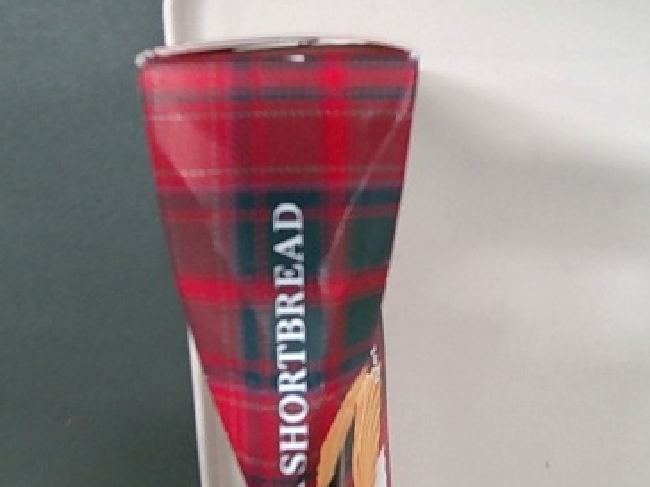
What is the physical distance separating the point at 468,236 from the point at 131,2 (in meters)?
0.141

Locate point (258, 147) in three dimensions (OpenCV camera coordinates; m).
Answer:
(-0.010, -0.015, 0.107)

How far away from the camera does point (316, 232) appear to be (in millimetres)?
109

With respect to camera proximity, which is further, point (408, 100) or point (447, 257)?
point (447, 257)

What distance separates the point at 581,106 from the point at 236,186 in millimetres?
170

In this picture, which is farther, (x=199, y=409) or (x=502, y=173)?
(x=199, y=409)

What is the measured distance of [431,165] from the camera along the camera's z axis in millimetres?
243

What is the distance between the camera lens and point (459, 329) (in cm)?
25.7

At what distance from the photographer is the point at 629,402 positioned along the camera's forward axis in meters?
0.263

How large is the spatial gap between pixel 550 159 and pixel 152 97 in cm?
17.0

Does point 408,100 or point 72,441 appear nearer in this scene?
point 408,100

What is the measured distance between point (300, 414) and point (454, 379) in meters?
0.158

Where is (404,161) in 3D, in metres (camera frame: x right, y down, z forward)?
(0.013, -0.014, 0.115)

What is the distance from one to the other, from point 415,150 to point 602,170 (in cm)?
6.8

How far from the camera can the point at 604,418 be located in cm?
26.5

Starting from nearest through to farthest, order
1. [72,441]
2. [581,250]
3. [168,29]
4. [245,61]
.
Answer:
1. [245,61]
2. [168,29]
3. [581,250]
4. [72,441]

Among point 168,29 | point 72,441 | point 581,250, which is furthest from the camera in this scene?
point 72,441

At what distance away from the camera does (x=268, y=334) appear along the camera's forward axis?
0.112 metres

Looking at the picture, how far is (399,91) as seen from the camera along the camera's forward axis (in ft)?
0.359

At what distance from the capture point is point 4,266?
0.255m

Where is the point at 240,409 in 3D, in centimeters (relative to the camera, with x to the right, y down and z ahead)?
(-1.4, 2.7, 11.5)

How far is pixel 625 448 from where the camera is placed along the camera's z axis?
0.268m

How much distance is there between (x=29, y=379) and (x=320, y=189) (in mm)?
201
